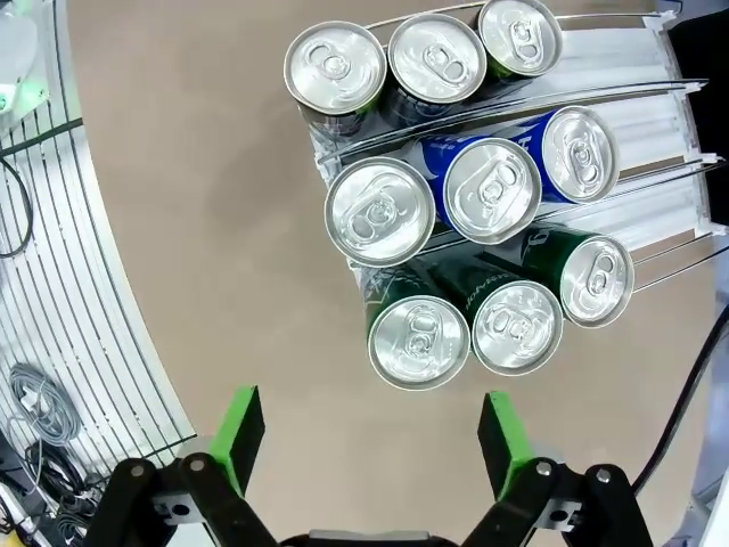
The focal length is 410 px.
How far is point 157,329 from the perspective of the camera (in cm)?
34.4

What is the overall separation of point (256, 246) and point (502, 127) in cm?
22.6

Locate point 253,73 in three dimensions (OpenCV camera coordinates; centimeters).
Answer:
(-9.0, -17.2, 29.8)

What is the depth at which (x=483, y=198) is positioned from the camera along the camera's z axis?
18.6 cm

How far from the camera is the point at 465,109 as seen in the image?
303mm

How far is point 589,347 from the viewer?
359 millimetres

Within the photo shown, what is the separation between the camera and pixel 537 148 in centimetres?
18.5

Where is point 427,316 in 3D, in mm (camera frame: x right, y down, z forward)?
(31, 16, 199)

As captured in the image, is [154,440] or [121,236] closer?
[121,236]

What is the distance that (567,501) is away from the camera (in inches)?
3.24

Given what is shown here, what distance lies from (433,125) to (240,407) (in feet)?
0.833

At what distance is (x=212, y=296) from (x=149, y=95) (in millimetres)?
188

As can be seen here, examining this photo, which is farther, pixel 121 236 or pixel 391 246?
pixel 121 236

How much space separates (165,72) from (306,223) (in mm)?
186

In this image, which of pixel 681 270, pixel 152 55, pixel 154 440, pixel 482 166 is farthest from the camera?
pixel 154 440

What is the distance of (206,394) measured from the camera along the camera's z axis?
1.183ft

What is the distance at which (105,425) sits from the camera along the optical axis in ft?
1.694

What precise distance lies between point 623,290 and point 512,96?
189 millimetres

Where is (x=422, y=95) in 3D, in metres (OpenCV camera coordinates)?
(0.029, -0.095, 0.191)

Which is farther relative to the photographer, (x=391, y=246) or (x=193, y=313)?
(x=193, y=313)

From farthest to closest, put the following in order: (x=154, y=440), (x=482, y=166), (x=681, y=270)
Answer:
(x=154, y=440), (x=681, y=270), (x=482, y=166)

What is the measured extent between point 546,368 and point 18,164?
28.36 inches

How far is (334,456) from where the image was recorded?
379 millimetres
